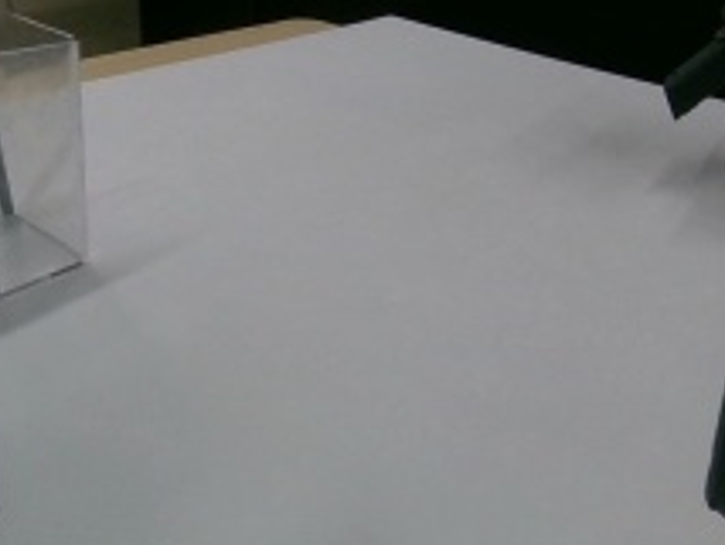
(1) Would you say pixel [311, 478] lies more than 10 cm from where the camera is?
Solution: Yes
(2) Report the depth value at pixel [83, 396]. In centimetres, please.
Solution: 22 cm
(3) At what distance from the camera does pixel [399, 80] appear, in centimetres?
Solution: 55 cm
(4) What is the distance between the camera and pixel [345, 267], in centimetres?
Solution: 31 cm
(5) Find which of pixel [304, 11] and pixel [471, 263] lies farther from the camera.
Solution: Pixel [304, 11]
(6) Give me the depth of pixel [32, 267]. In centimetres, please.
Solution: 26 cm
